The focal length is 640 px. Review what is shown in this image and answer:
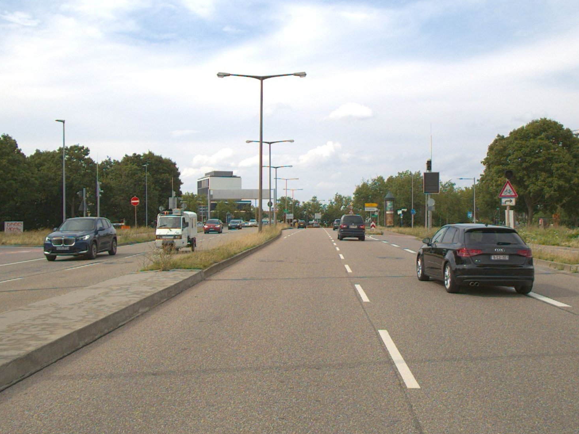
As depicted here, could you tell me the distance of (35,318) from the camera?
26.4ft

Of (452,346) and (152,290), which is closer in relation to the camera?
(452,346)

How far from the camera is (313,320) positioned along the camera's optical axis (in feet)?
31.3

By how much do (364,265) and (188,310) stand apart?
439 inches

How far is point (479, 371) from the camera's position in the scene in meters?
6.49

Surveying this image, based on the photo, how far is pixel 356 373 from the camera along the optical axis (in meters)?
6.37

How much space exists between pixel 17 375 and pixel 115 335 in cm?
238

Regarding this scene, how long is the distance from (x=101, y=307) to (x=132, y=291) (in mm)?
1934

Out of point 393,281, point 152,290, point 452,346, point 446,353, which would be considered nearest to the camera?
point 446,353

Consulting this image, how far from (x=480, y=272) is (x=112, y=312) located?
22.9 feet

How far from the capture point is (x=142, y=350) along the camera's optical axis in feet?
24.1

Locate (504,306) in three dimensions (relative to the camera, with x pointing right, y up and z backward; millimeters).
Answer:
(3777, -1508, -11190)

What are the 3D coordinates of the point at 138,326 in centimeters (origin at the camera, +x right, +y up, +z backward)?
(-206, -143, -878)

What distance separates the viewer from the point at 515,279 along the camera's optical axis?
1212 centimetres

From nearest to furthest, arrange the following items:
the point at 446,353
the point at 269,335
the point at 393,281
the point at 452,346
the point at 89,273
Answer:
the point at 446,353
the point at 452,346
the point at 269,335
the point at 393,281
the point at 89,273

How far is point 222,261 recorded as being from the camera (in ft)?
58.6

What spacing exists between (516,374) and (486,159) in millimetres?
68853

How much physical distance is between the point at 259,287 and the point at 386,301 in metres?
3.12

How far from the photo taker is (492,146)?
233ft

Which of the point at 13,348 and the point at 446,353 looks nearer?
the point at 13,348

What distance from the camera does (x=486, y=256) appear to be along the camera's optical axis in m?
12.1

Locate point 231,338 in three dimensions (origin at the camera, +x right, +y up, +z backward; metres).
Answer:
(-0.73, -1.46, -8.10)

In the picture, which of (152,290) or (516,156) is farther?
(516,156)
